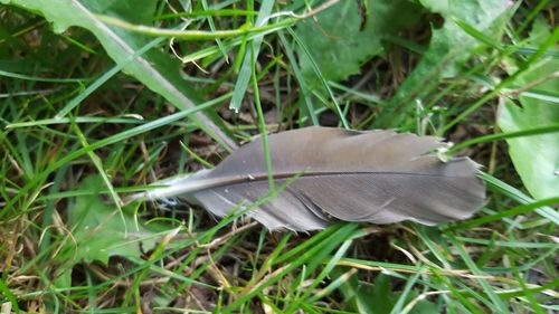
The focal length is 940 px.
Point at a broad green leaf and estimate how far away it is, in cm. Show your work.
Position in the image: (105, 229)
Edges: (68, 218), (155, 244)
Apparent size = √((155 − 68)² + (244 − 218)²) = 91 px
Actual size ≈ 2.8 cm
Depth = focal length × actual size / apparent size = 940 × 2.8 / 91 = 28.9 cm
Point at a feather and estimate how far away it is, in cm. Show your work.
Position in the image: (339, 181)
Edges: (144, 194), (480, 181)
Apparent size = √((480 − 144)² + (194 − 181)²) = 336 px
Actual size ≈ 10.0 cm
Depth = focal length × actual size / apparent size = 940 × 10.0 / 336 = 28.0 cm
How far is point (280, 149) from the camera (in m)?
0.286
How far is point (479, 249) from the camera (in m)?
0.297
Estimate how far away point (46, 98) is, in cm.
30.0
